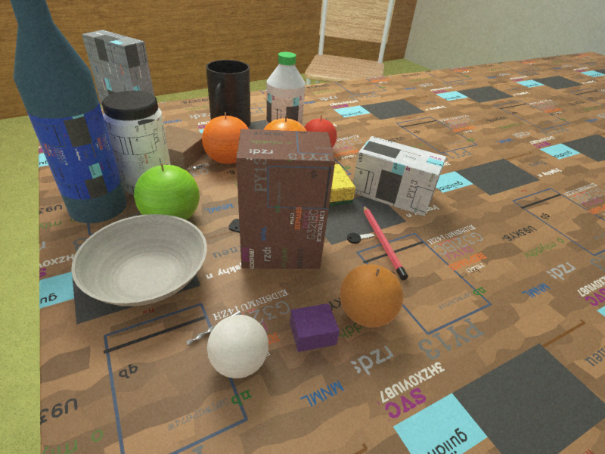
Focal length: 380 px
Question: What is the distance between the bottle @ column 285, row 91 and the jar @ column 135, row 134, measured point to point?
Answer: 26.9 cm

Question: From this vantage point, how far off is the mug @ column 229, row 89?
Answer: 70.2 cm

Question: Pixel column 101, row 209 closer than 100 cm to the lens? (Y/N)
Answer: Y

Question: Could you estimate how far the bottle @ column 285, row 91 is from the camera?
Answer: 65.8 cm

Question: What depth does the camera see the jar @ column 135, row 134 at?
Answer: 50.4 cm

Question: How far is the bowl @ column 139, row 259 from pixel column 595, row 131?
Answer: 99.6 cm

